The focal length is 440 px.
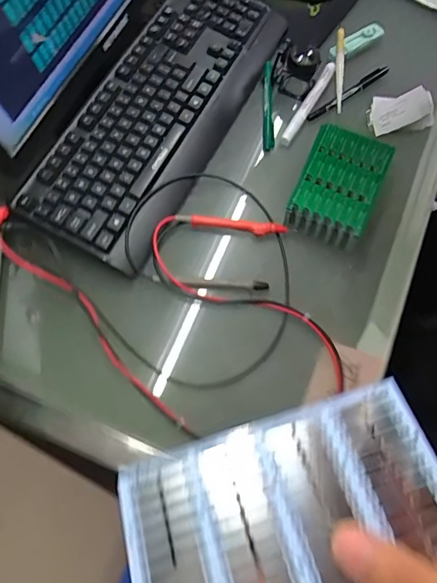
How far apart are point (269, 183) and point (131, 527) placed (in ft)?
1.537

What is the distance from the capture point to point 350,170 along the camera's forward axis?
19.70 inches

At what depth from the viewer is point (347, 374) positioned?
46.6cm

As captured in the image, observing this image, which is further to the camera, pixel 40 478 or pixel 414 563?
pixel 40 478

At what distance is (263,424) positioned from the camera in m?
0.210

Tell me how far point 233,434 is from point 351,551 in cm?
6.8

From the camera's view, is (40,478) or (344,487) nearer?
(344,487)

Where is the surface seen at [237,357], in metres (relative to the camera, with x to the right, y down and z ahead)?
(0.020, 0.071, 0.468)

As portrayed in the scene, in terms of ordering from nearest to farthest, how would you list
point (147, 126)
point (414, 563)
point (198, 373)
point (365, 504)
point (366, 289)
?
point (414, 563), point (365, 504), point (198, 373), point (147, 126), point (366, 289)

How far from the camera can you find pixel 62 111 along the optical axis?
0.491 meters

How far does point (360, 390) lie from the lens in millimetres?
211

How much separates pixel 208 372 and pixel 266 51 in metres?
0.444

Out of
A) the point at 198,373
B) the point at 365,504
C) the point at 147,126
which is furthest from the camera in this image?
the point at 147,126

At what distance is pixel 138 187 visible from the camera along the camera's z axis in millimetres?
500

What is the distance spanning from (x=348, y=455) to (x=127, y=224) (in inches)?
14.42

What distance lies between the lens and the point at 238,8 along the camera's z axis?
23.07 inches

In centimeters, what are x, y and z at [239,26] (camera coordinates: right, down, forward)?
(2.8, -35.3, 57.9)

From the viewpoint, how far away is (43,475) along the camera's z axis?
0.639m

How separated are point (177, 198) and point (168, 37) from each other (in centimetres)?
21.8

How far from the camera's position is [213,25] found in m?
0.578

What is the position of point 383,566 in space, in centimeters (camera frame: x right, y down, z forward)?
(6.2, 10.4, 16.4)

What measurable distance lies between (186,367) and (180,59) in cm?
39.0

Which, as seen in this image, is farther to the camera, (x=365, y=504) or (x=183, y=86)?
(x=183, y=86)
